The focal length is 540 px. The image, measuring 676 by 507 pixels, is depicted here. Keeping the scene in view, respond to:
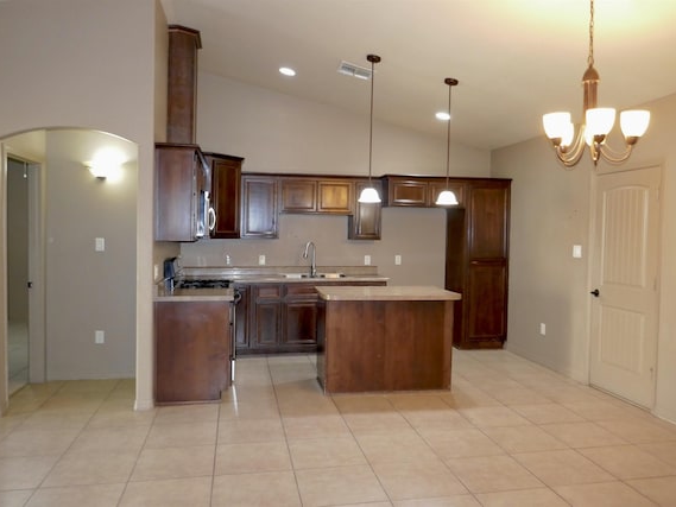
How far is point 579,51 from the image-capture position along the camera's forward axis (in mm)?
3878

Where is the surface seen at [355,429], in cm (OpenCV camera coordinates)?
(14, 133, 404)

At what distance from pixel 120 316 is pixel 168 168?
5.65 ft

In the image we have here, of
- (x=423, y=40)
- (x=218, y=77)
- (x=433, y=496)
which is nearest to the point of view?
(x=433, y=496)

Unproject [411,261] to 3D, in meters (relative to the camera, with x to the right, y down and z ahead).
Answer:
(1.01, 0.11, 7.28)

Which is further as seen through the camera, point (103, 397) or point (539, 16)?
point (103, 397)

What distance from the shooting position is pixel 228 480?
3.19 meters

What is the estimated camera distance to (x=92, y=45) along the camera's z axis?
433cm

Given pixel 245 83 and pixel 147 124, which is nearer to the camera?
pixel 147 124

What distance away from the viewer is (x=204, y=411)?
4405 millimetres

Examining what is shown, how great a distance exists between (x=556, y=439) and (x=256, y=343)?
11.9ft

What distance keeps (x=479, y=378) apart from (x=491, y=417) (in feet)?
3.99

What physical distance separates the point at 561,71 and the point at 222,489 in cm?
395

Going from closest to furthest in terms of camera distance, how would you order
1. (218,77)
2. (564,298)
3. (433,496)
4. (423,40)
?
1. (433,496)
2. (423,40)
3. (564,298)
4. (218,77)

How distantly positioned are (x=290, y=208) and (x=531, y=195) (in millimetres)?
2941

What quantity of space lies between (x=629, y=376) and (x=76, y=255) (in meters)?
5.28

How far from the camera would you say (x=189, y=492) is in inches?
120

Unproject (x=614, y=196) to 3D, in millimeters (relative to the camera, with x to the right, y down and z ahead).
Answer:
(2612, -538, 4964)

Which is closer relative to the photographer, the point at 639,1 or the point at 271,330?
the point at 639,1

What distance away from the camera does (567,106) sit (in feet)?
16.4

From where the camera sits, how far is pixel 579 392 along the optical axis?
5056 millimetres

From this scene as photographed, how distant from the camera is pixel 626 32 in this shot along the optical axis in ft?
11.2

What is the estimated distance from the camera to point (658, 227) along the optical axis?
173 inches
